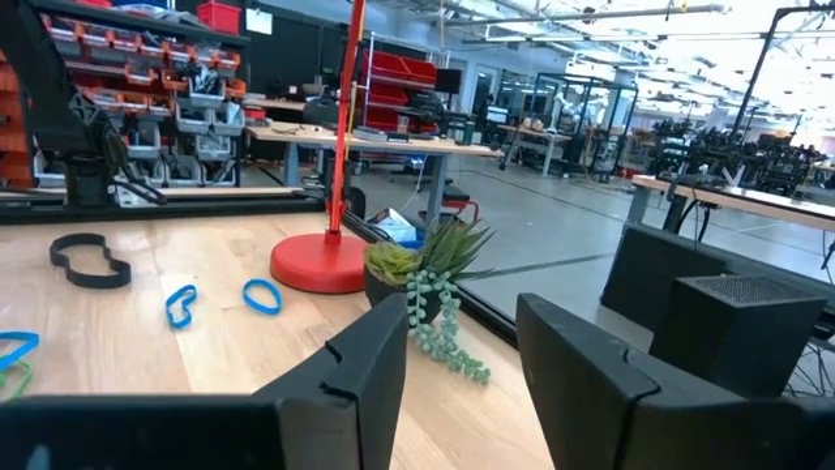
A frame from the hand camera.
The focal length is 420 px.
Operator: Is the plant at (393,260) sitting left or right of the fingertips?
Robot: Should be left.
Operator: i need the depth for the plant at (393,260)
Report lengths in metres.
Robot: Roughly 0.444 metres.
